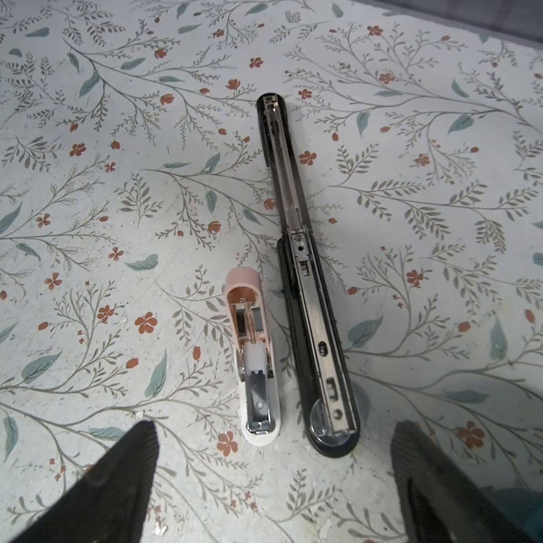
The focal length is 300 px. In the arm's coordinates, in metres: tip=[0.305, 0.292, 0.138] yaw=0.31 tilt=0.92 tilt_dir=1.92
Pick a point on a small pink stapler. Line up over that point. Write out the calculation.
Small pink stapler: at (245, 300)
Where the gripper would land: (282, 430)
Offset right in the image ≈ -0.020 m
Offset up in the image ≈ 0.066 m
Image right, in the arm's axes = (cos(yaw), sin(yaw)) = (cos(0.31), sin(0.31)) = (0.952, 0.305)
Image up, in the arm's axes = (-sin(yaw), cos(yaw)) = (-0.305, 0.952)
Move = offset right * image right + offset up * image up = -0.020 * (0.952, 0.305) + 0.066 * (-0.305, 0.952) = (-0.039, 0.057) m
Target = tip + move = (0.305, 0.292) + (-0.039, 0.057) = (0.266, 0.349) m
Distance to move = sqrt((-0.039)^2 + 0.057^2) = 0.069 m
Lined up already (within 0.02 m)? 0.069 >= 0.02, so no
